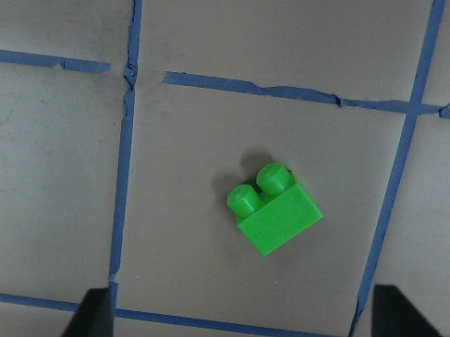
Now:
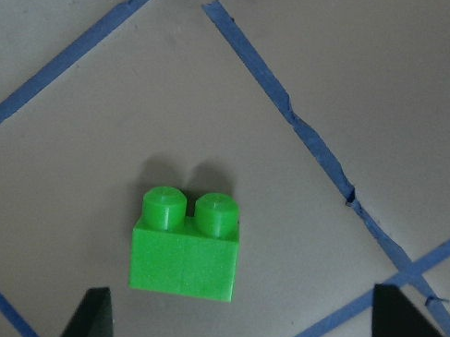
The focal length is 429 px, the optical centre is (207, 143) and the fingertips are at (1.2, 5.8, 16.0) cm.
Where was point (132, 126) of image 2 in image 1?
[187, 173]
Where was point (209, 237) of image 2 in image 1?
[280, 194]
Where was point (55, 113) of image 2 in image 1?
[144, 203]
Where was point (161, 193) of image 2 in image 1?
[234, 194]
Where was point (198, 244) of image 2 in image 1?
[277, 202]
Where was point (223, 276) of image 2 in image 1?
[306, 207]
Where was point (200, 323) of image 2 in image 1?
[322, 241]
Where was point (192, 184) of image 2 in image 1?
[247, 174]
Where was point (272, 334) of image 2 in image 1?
[368, 211]
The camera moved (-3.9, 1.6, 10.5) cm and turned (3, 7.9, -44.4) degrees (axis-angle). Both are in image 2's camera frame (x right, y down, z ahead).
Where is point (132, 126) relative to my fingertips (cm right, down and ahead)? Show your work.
Same point in image 1: (187, 173)
Lens distortion: small
With the camera's turn undone = (187, 173) rotated by (-3, -7.9, 44.4) degrees = (108, 149)
Disparity in x = 108 − 132 = -24 px
Pixels from centre = 108 − 207 = -99 px
Depth = (focal length × move right − pixels from centre × move ahead) / disparity = (429 × (-3.9) − (-99) × 10.5) / (-24) = (-1673.1 − (-1039.5)) / (-24) = -633.6 / (-24) = 26.4 cm
Right of the camera = (x − centre x) × depth / focal length = (132 − 207) × 26.4 / 429 = -4.6 cm
Down from the camera = (y − centre y) × depth / focal length = (126 − 143) × 26.4 / 429 = -1.0 cm
From the fingertips = (right, down, depth) − fingertips = (-4.6, -1.0, 26.4) − (1.2, 5.8, 16.0) = (-5.8, -6.8, 10.4) cm
Between the fingers? no
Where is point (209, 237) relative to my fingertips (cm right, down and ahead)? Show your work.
Same point in image 1: (280, 194)
Lens distortion: small
With the camera's turn undone = (280, 194) rotated by (-3, -7.9, 44.4) degrees = (162, 229)
Disparity in x = 162 − 209 = -47 px
Pixels from centre = 162 − 207 = -45 px
Depth = (focal length × move right − pixels from centre × move ahead) / disparity = (429 × (-3.9) − (-45) × 10.5) / (-47) = (-1673.1 − (-472.5)) / (-47) = -1200.6 / (-47) = 25.5 cm
Right of the camera = (x − centre x) × depth / focal length = (209 − 207) × 25.5 / 429 = 0.1 cm
Down from the camera = (y − centre y) × depth / focal length = (237 − 143) × 25.5 / 429 = 5.6 cm
From the fingertips = (right, down, depth) − fingertips = (0.1, 5.6, 25.5) − (1.2, 5.8, 16.0) = (-1.1, -0.2, 9.5) cm
Between the fingers? no
